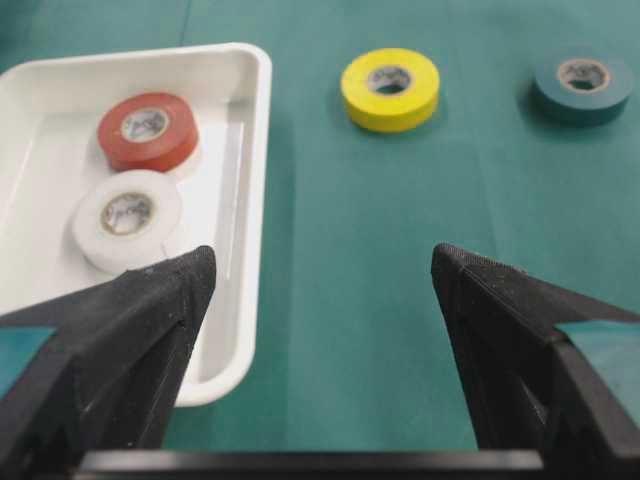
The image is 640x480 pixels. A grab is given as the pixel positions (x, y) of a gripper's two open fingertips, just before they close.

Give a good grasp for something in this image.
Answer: [[333, 97], [446, 93]]

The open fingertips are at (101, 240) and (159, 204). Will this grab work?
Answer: No

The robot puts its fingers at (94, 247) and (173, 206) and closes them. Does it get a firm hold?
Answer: No

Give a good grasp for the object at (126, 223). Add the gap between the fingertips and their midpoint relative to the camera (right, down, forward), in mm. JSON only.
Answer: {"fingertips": [[76, 257], [190, 198]], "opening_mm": 90, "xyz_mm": [-131, -9, 455]}

